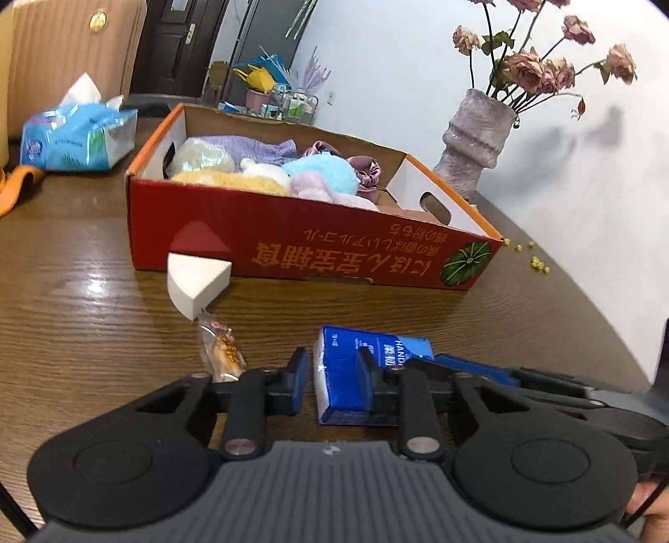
How far does the camera sit from point (570, 311), in inches? Reply in plain English.
The depth is 16.4 inches.
Which lies at a shorter distance from the camera: point (299, 468) or point (180, 158)? Reply in plain English.
Point (299, 468), I think.
How far back from point (146, 150) is point (108, 175) along the optical axis, in inches? Reply in plain English.
Point (108, 175) is farther by 3.4 inches.
Range to point (545, 201), in inches? Reply in plain English.
25.0 inches.
Need depth of point (562, 231) from the camera. Measure in inches. Reply in plain English.
Maybe 23.5 inches.
how far is point (545, 201) from point (108, 175) in real life
Measure in inches. Reply in plain English.
They're about 34.0 inches apart.
Work out how far point (562, 231) is from point (146, 150). Measure in inches. Reply in plain English.
31.5 inches
